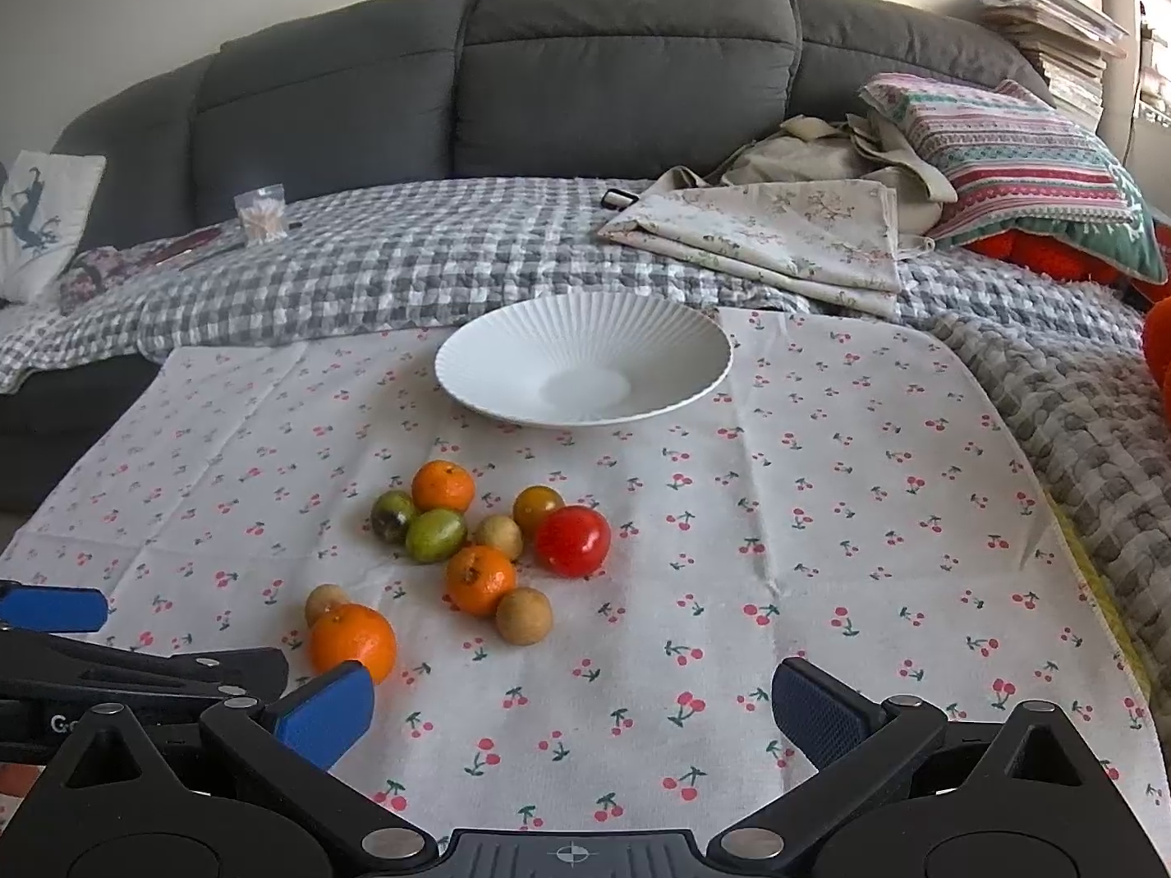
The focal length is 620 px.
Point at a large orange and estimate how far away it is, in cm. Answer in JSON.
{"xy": [350, 643], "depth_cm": 25.3}
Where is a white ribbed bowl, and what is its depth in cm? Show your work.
Position in the image: (490, 334)
Opposite edges: (434, 368), (732, 351)
Size in pixels = sqrt((732 - 434)^2 + (368 - 351)^2) = 298 px
True size ≈ 21.3 cm
Depth = focal length * true size / size in pixels = 620 * 21.3 / 298 = 44.3 cm
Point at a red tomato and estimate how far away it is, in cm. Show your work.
Position in the image: (573, 541)
Opposite edges: (540, 524), (606, 558)
Size in pixels = sqrt((606 - 540)^2 + (558 - 524)^2) = 74 px
True size ≈ 3.8 cm
Depth = focal length * true size / size in pixels = 620 * 3.8 / 74 = 31.8 cm
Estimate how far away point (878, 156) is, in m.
0.602
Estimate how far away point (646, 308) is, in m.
0.493
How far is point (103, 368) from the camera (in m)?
0.598
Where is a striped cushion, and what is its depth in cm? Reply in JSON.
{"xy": [1025, 153], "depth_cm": 48.9}
